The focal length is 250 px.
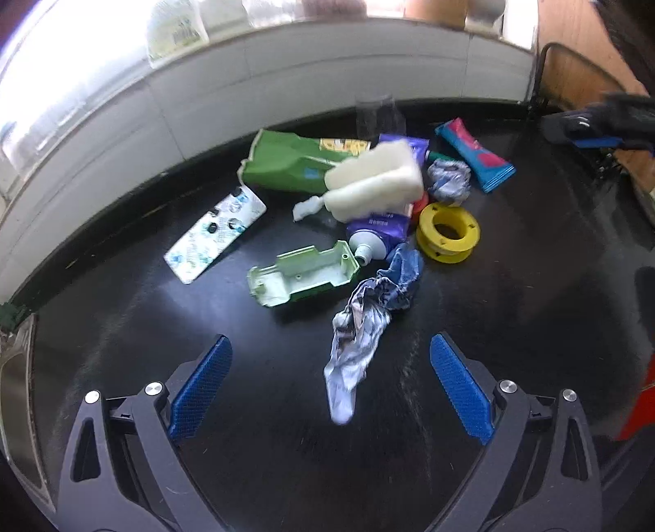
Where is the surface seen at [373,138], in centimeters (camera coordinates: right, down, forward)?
(5.1, -14.5, 25.6)

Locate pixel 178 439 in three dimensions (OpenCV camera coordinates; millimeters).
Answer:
(-46, 53, 52)

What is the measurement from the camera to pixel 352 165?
0.192m

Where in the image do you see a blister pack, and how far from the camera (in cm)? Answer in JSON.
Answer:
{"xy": [215, 233], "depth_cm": 22.1}

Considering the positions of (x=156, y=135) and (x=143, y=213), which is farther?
(x=143, y=213)

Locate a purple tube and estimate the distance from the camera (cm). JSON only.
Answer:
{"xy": [377, 233], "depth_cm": 18.8}

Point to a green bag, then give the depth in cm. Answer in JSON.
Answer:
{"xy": [287, 160], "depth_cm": 22.8}

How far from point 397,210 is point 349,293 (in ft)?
0.248

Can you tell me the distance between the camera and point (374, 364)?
16.4 centimetres

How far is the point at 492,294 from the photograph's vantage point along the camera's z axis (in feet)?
0.592

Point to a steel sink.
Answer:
(19, 393)

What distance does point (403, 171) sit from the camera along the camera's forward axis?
17.2 cm

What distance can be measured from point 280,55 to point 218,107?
9.5 cm

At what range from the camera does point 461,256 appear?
194 mm

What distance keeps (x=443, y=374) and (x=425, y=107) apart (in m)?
0.367

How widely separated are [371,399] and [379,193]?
0.146m

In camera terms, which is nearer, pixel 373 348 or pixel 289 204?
pixel 373 348

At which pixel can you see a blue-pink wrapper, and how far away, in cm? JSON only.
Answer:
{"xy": [475, 154], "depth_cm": 24.2}

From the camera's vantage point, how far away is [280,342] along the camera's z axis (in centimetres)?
17.8

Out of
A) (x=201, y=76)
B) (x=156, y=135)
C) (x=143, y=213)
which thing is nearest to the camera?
(x=201, y=76)

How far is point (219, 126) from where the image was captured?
0.824ft

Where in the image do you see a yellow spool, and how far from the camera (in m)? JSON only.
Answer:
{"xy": [448, 231], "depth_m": 0.215}

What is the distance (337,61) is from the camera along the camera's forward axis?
229mm
